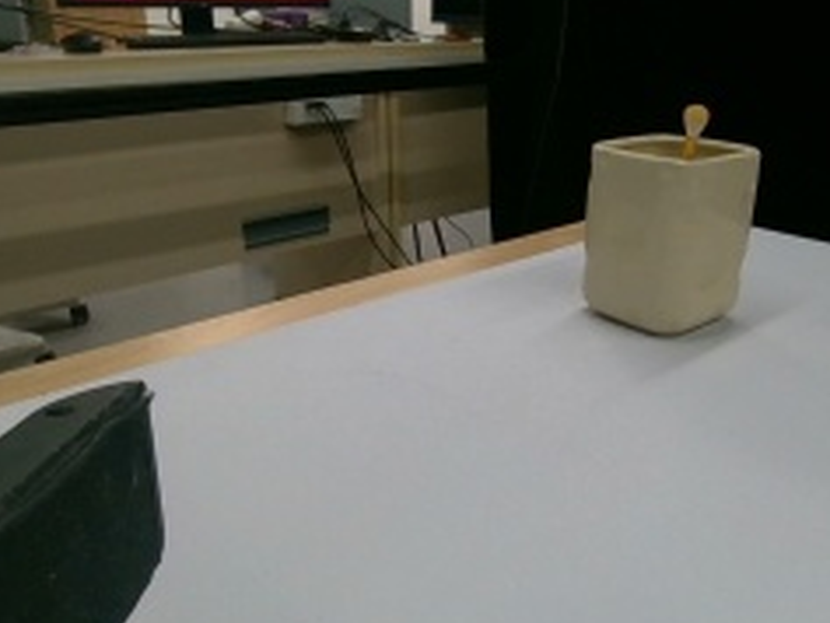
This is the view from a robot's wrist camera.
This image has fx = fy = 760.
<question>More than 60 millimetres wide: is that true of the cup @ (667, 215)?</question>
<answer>yes</answer>
